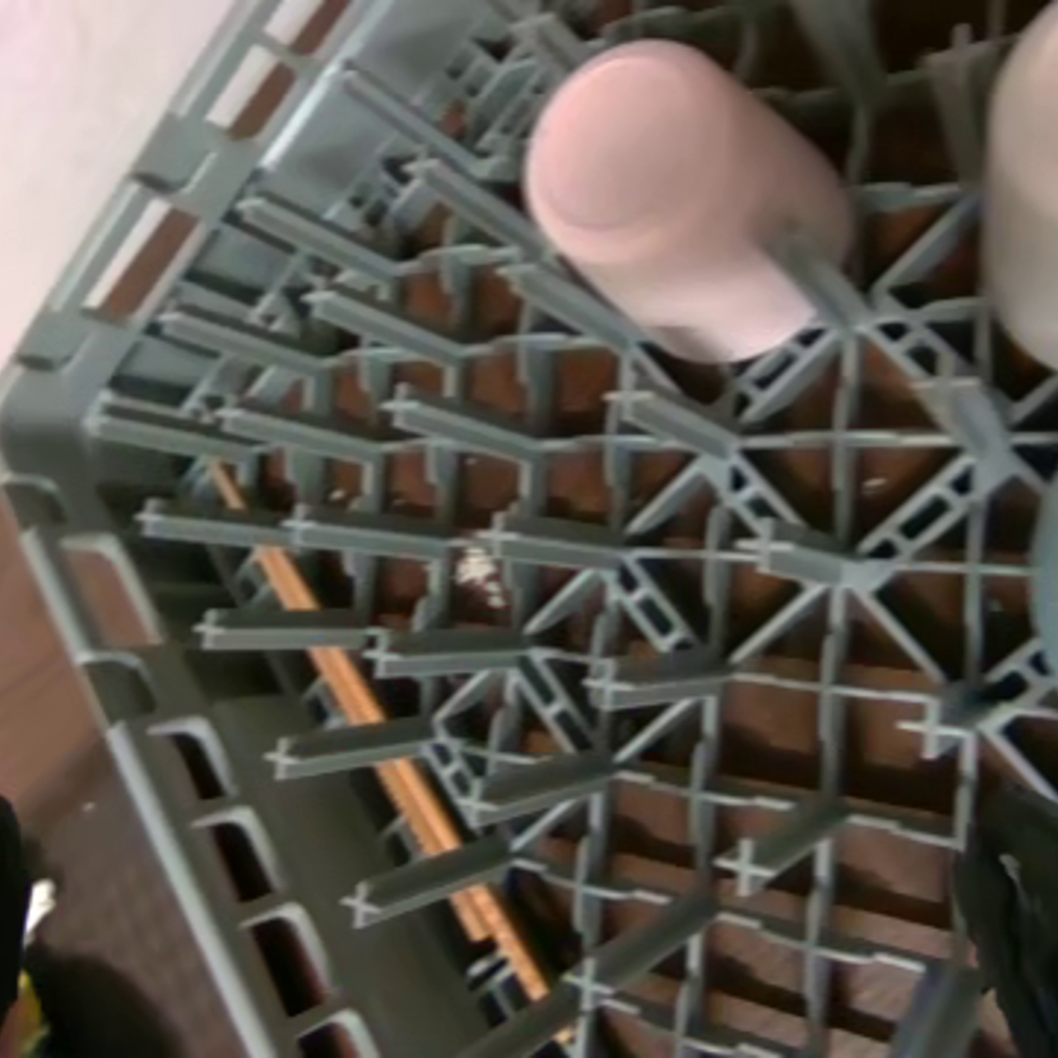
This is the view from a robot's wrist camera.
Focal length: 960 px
(1) Ranking the grey rack seen at (439, 336) and the pink cup seen at (674, 171) by distance from the camera, which comes out farther?
1: the pink cup
2: the grey rack
Solution: 2
(2) For a two-finger grasp, how wide is the pink cup seen at (674, 171)?
1: 6 cm
2: 11 cm
Solution: 1
